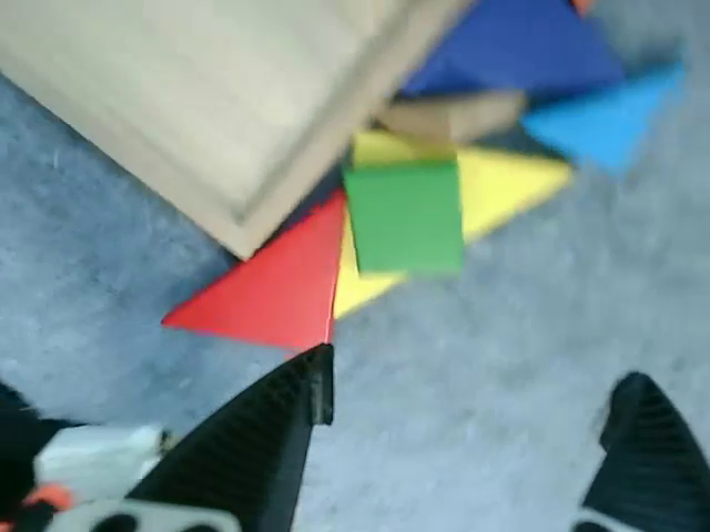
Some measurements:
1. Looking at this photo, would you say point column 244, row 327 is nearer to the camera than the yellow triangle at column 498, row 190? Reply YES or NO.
NO.
